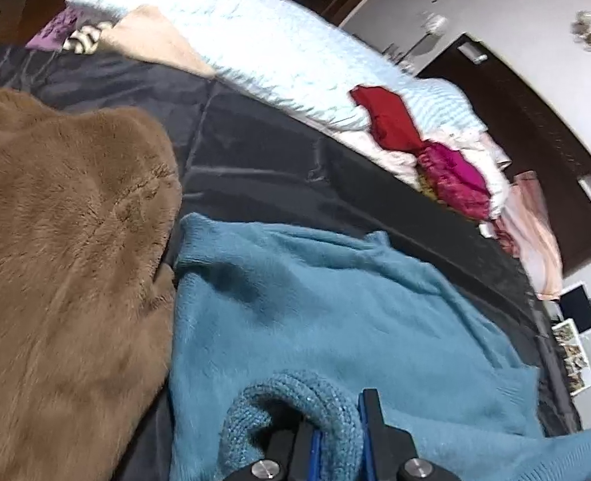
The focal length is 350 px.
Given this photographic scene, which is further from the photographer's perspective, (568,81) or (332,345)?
(568,81)

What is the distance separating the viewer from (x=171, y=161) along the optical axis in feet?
0.723

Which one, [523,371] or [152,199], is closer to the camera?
[152,199]

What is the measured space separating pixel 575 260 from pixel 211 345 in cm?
169.3

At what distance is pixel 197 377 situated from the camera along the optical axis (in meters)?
0.176

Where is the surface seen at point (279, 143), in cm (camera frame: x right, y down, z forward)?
(-2.0, -11.4, 40.1)

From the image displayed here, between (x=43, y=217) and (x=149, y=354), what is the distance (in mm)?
87

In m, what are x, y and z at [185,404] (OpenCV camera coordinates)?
(-0.060, 0.082, 0.163)

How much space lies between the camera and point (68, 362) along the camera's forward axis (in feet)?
0.388

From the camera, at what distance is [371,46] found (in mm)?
2863

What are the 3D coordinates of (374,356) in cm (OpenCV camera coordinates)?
(6.1, 8.9, 25.7)

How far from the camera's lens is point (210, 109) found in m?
0.370

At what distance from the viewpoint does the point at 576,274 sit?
1246 mm

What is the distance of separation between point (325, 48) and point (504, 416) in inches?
58.56

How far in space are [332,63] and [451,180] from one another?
0.659 m

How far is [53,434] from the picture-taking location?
10.1 centimetres

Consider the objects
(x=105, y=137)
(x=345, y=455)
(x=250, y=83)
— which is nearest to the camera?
(x=345, y=455)

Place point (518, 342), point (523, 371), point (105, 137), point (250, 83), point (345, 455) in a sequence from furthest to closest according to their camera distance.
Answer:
point (250, 83) > point (518, 342) > point (523, 371) > point (105, 137) > point (345, 455)

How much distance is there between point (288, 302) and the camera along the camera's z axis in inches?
9.25

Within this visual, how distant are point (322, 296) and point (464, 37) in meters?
2.654

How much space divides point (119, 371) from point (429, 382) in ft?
0.825

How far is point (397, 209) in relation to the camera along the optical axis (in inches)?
18.28
